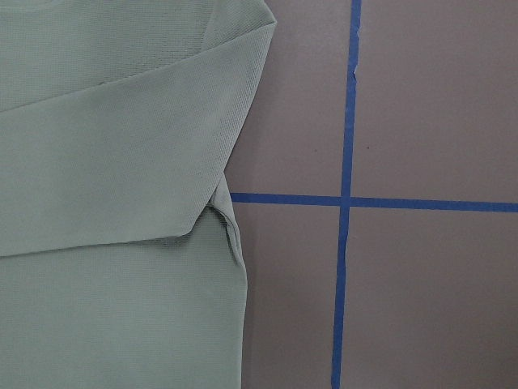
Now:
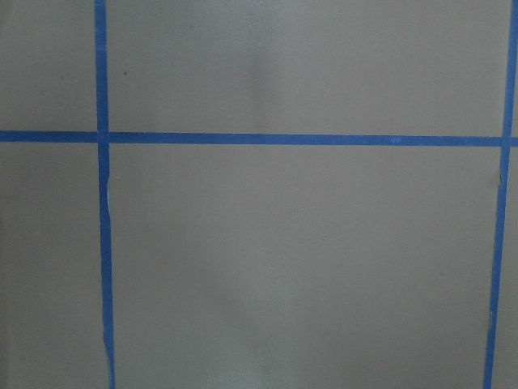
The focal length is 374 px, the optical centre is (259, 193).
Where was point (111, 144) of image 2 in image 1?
[351, 207]
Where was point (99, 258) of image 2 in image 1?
[334, 307]
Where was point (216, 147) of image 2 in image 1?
[441, 212]
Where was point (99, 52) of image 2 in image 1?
[347, 129]
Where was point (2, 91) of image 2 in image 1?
[267, 161]
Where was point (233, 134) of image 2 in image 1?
[456, 201]
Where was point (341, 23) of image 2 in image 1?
out of view
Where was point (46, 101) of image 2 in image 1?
[301, 170]
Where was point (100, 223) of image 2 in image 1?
[337, 275]
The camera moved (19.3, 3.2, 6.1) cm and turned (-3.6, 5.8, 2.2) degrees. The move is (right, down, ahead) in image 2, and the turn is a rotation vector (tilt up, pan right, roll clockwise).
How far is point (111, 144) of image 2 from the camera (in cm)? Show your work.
Match in image 1: (351, 207)
Lens distortion: small
Corrected for the turn = (351, 207) rotated by (3.6, -5.8, -2.2) degrees = (312, 181)
Parallax in x = 312 - 111 = 201 px
Pixels from centre = 312 - 259 = 53 px
Depth = (focal length × move right - pixels from centre × move ahead) / parallax = (374 × 19.3 - 53 × 6.1) / 201 = (7218.2 - 323.3) / 201 = 6894.9 / 201 = 34.3 cm
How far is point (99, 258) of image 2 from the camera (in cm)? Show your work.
Match in image 1: (334, 307)
Lens distortion: small
Corrected for the turn = (334, 307) rotated by (3.6, -5.8, -2.2) degrees = (298, 278)
Parallax in x = 298 - 99 = 199 px
Pixels from centre = 298 - 259 = 39 px
Depth = (focal length × move right - pixels from centre × move ahead) / parallax = (374 × 19.3 - 39 × 6.1) / 199 = (7218.2 - 237.9) / 199 = 6980.3 / 199 = 35.1 cm
